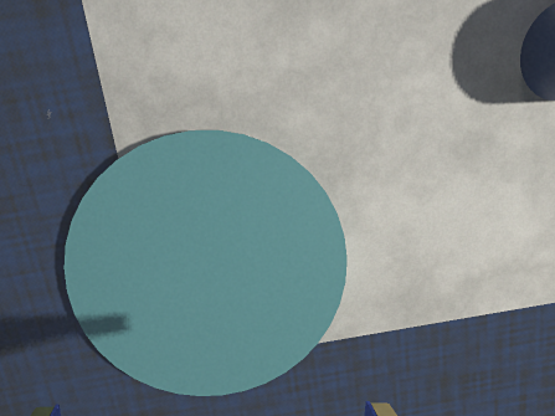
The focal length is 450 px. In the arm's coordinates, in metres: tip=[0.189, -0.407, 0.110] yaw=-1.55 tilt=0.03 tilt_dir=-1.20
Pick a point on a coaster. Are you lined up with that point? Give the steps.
Coaster: pixel (205, 262)
Going straight down, the gripper lands at: (208, 301)
Offset right in the image ≈ -0.001 m
Offset up in the image ≈ 0.015 m
Image right, in the arm's axes = (cos(yaw), sin(yaw)) = (cos(-1.55), sin(-1.55)) = (0.021, -1.000)
Image up, in the arm's axes = (-sin(yaw), cos(yaw)) = (1.000, 0.021)
Move = offset right · image right + offset up · image up = -0.001 · (0.021, -1.000) + 0.015 · (1.000, 0.021) = (0.015, 0.001) m
New position = tip + move = (0.189, -0.407) + (0.015, 0.001) = (0.204, -0.406) m
Distance to move = √(0.015² + 0.001²) = 0.015 m
Lined up (within 0.02 m)? 0.015 < 0.02, so yes
